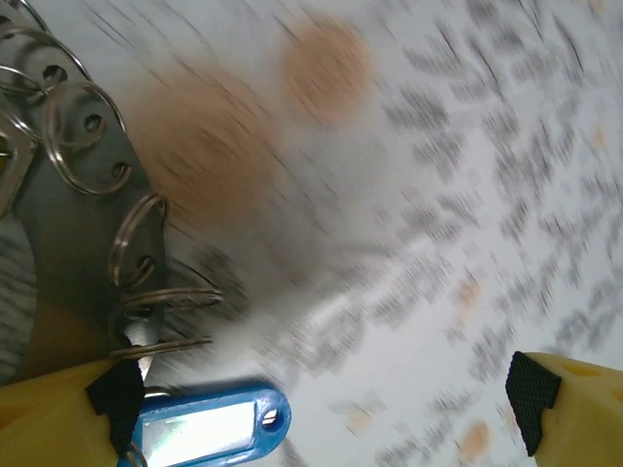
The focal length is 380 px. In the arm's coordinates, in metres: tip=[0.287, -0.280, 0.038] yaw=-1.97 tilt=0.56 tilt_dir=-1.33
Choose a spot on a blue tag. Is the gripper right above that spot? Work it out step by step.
Blue tag: pixel (232, 427)
Where the gripper would land: (285, 338)
Gap right in the image ~ -0.018 m
Gap up in the image ~ -0.022 m
Image right, in the arm's axes = (cos(yaw), sin(yaw)) = (cos(-1.97), sin(-1.97)) = (-0.389, -0.921)
Image up, in the arm's axes = (-sin(yaw), cos(yaw)) = (0.921, -0.389)
Move = gap right * image right + gap up * image up = -0.018 * (-0.389, -0.921) + (-0.022) * (0.921, -0.389) = (-0.013, 0.025) m
Target = tip + move = (0.287, -0.280) + (-0.013, 0.025) = (0.274, -0.255) m
Length of the move = sqrt((-0.013)**2 + 0.025**2) = 0.028 m
Lined up (within 0.02 m)? 0.028 >= 0.02, so no
